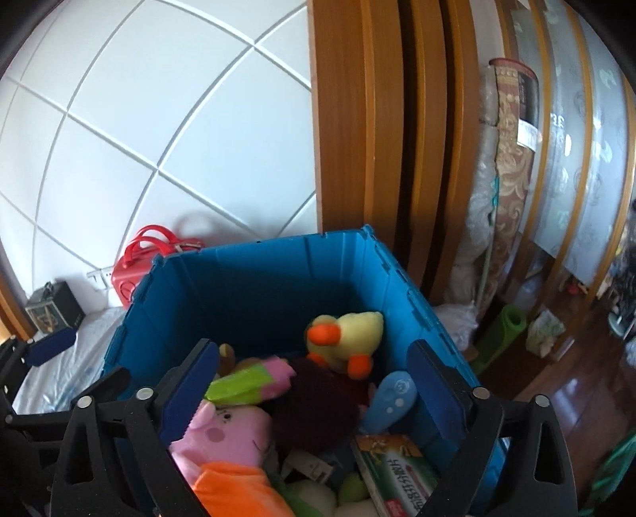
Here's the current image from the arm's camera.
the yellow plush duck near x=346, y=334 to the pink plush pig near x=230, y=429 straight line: 21.4cm.
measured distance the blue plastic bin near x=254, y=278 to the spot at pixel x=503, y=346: 110.5cm.
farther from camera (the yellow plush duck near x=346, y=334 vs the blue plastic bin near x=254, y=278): The blue plastic bin.
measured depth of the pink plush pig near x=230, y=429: 19.2cm.
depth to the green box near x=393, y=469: 19.2cm.
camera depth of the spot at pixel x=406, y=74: 43.3cm.
